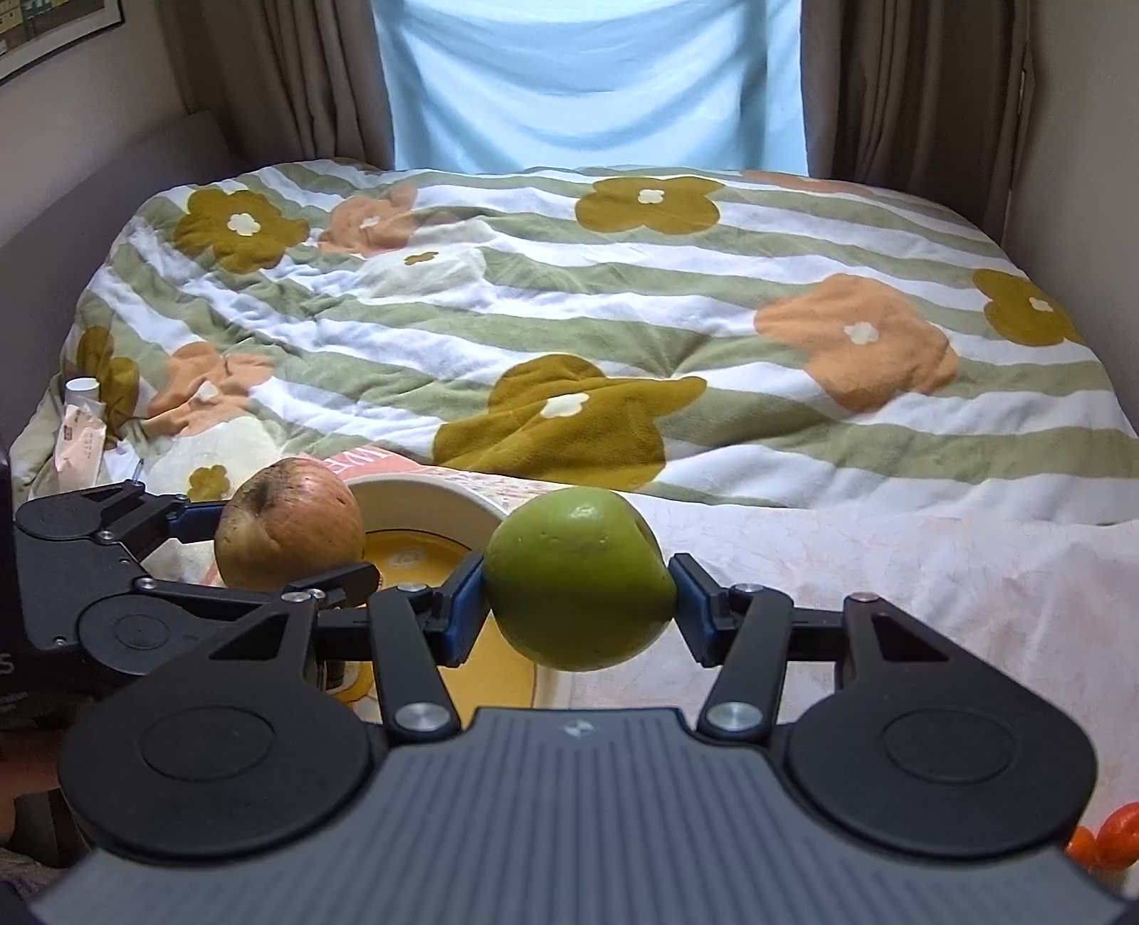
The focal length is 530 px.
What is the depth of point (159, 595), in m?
0.129
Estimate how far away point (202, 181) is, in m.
1.057
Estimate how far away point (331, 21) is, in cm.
92.3
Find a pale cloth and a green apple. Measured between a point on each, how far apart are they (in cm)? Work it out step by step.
Pale cloth: at (890, 563), depth ≈ 23.9 cm
Green apple: at (579, 576), depth ≈ 11.4 cm
Offset across the image ≈ 16.9 cm
Depth offset = 23.9 − 11.4 = 12.5 cm
Distance = √(offset across the image² + depth offset²) = √(16.9² + 12.5²) = 21.0 cm
